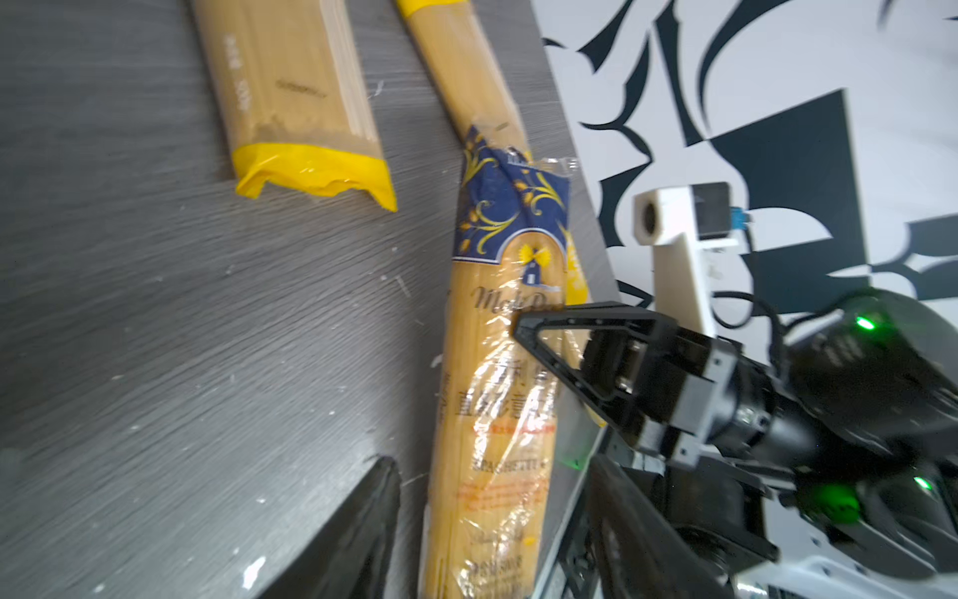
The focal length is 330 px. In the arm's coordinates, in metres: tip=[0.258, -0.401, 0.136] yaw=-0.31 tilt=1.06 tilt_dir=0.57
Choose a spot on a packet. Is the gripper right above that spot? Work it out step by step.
Packet: at (497, 415)
Going straight down, the gripper lands at: (303, 436)
Error right in the image ≈ 0.082 m
Error up in the image ≈ 0.009 m
Image right, in the arm's axes = (cos(yaw), sin(yaw)) = (cos(-0.31), sin(-0.31)) = (0.952, -0.305)
Image up, in the arm's axes = (-sin(yaw), cos(yaw)) = (0.305, 0.952)
Move = error right · image right + error up · image up = 0.082 · (0.952, -0.305) + 0.009 · (0.305, 0.952) = (0.081, -0.016) m
Goal = tip + move = (0.258, -0.401) + (0.081, -0.016) = (0.339, -0.417) m
Distance to move = √(0.081² + (-0.016)²) = 0.083 m
Lined up (within 0.02 m)? 0.083 ≥ 0.02, so no
